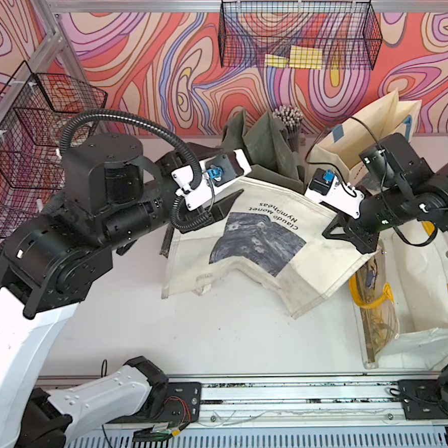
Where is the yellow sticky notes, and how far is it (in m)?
(302, 56), 0.937 m
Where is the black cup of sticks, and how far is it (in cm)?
(289, 117), 101.9 cm
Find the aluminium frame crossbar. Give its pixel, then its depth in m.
(226, 5), 0.897 m
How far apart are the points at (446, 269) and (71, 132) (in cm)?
69.2
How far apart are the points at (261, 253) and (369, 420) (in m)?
0.391
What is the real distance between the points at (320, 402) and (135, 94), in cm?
95.2
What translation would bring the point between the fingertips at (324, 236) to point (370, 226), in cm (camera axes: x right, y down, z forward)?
5.7, -3.2, -9.7
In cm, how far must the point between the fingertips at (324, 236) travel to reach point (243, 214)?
15.2
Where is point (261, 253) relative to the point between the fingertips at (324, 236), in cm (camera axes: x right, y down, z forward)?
-11.6, 5.5, 10.4
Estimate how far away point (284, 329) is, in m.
0.846
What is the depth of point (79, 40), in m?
0.996
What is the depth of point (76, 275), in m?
0.341
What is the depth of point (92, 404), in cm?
51.4
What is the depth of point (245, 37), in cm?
101.6
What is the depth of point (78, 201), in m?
0.357
